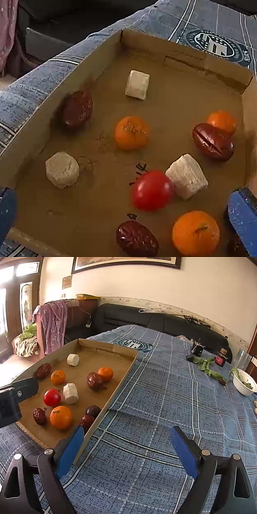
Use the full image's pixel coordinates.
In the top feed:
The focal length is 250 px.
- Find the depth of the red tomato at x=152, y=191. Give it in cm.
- Depth: 17.4 cm.
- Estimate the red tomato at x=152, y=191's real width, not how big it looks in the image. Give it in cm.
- Best guess: 3.3 cm.
